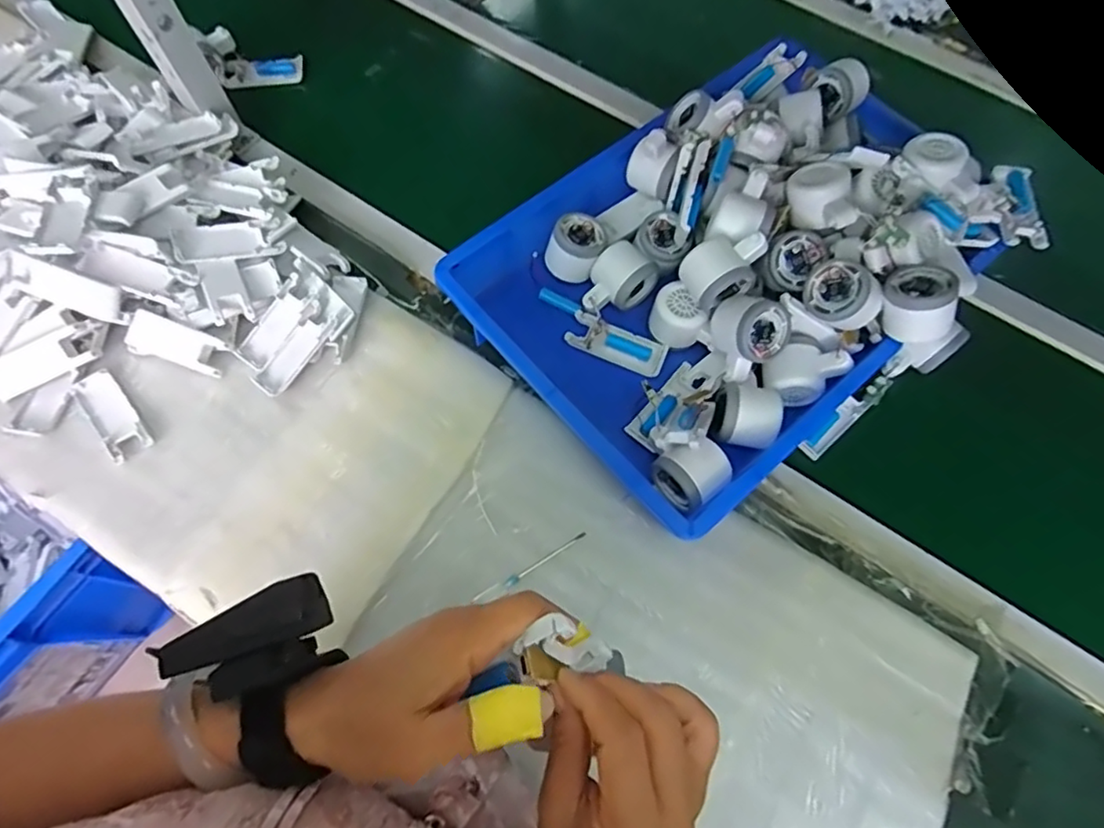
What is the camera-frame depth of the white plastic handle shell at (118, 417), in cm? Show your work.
Edges: (96, 371), (145, 447)
Real size across the view ≈ 9.1 cm
Size in pixels = √((145 - 96)² + (447 - 371)²) = 90 px
Focal length ≈ 600 px
Distance = focal length × real size / size in pixels = 600 × 9.1 / 90 = 60.7 cm
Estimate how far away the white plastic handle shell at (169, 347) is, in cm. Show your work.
Edges: (131, 318), (227, 350)
Real size across the view ≈ 10.4 cm
Size in pixels = √((227 - 131)² + (350 - 318)²) = 101 px
Distance = focal length × real size / size in pixels = 600 × 10.4 / 101 = 61.8 cm
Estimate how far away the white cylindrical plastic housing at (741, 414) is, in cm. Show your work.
Edges: (713, 415), (783, 415)
Real size across the view ≈ 6.8 cm
Size in pixels = 783 - 713 = 70 px
Distance = focal length × real size / size in pixels = 600 × 6.8 / 70 = 58.3 cm
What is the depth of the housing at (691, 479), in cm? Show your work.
Edges: (662, 494), (720, 447)
Real size across the view ≈ 6.9 cm
Size in pixels = √((720 - 662)² + (494 - 447)²) = 75 px
Distance = focal length × real size / size in pixels = 600 × 6.9 / 75 = 55.2 cm
